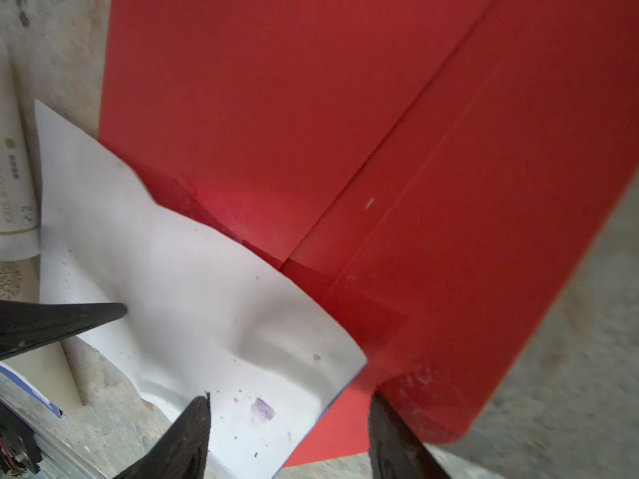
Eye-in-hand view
Estimate how far the spot at (412, 104) lies from the spot at (566, 323) in the physical scene. I need it in millimeters. Leave out the unit.
=> 59
Find the depth of the spot at (375, 105). I need it in millimeters. Leave out the unit.
=> 68
Give me the range from the camera to the spot at (566, 323). I need it in millimeters. Leave out the unit.
=> 70
I want to know how far the spot at (570, 133) is from the camera. I need it in millimeters. Leave out the unit.
=> 60
Does the spot at (540, 264) fall at a range of less than 50 millimeters from the camera?
=> No
The spot at (54, 218) is how far from the camera? I need it in millimeters. Leave out the unit.
=> 129
In this picture, how far from the camera is the spot at (365, 364)? I need it in millimeters. Leave out the unit.
=> 88
Is the spot at (412, 104) out past 100 millimeters from the camera?
=> No
